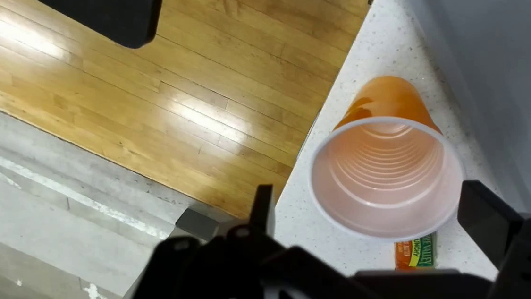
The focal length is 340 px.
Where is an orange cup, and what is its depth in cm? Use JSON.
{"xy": [388, 174], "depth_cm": 26.8}
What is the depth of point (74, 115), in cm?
152.8
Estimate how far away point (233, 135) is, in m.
1.413
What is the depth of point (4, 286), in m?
2.554
